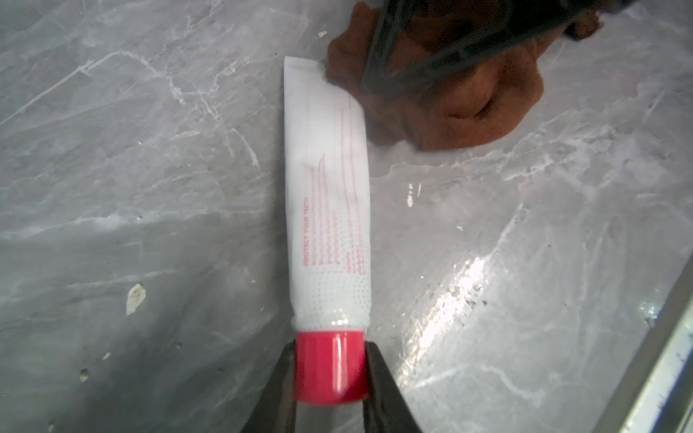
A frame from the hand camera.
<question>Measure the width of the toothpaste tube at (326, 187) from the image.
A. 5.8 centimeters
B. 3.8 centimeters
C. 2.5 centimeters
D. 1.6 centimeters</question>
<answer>B.</answer>
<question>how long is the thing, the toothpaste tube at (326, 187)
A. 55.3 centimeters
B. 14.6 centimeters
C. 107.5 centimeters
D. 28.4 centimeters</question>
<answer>B.</answer>
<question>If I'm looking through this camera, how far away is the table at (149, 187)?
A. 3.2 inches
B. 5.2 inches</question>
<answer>B.</answer>
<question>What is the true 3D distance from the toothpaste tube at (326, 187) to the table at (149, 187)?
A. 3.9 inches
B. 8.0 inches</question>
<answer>A.</answer>
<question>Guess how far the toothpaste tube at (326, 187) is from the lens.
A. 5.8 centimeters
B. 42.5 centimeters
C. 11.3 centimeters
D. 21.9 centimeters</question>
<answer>C.</answer>
